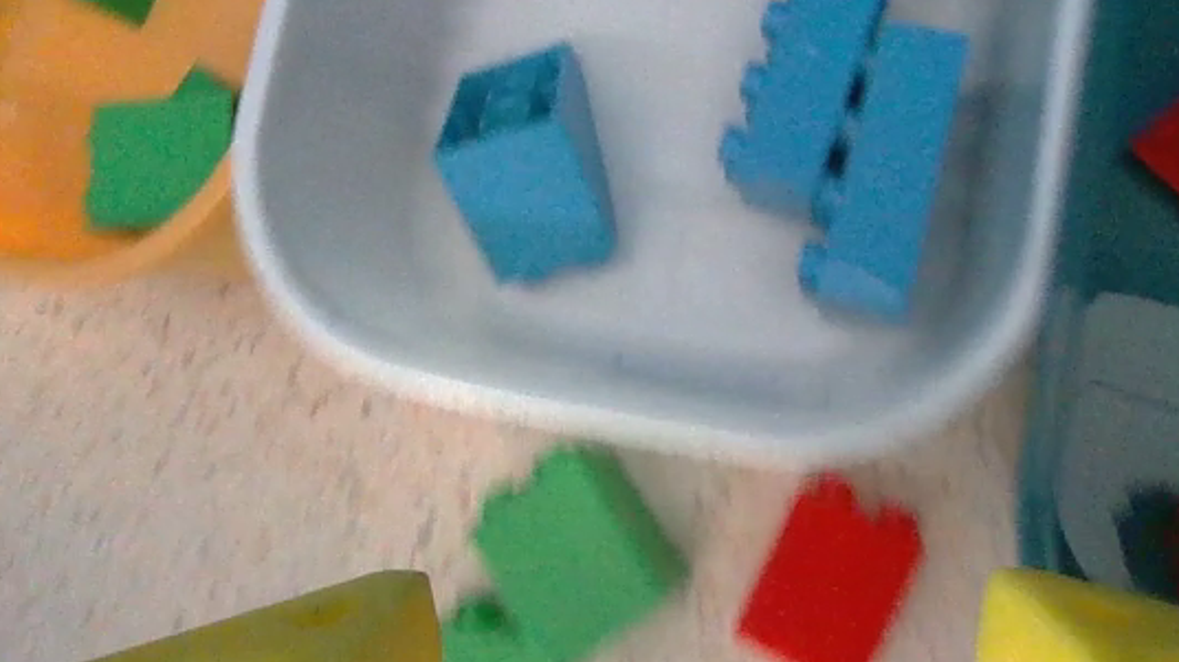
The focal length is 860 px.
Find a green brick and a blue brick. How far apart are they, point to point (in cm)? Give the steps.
Green brick: pixel (579, 557), depth ≈ 18.9 cm
Blue brick: pixel (520, 163), depth ≈ 19.6 cm
Difference in the image plane ≈ 8.9 cm
Depth difference = 19.6 − 18.9 = 0.7 cm
Total distance = √(difference in the image plane² + depth difference²) = √(8.9² + 0.7²) = 8.9 cm
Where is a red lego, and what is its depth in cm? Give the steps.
Location: (832, 581)
Edge pixels: (772, 554), (895, 613)
Size in pixels = √((895 − 772)² + (613 − 554)²) = 136 px
True size ≈ 3.0 cm
Distance from the camera = focal length × true size / size in pixels = 860 × 3.0 / 136 = 19.0 cm
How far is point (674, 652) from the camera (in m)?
0.213
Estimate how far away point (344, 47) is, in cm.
19.7
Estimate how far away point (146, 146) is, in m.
0.203
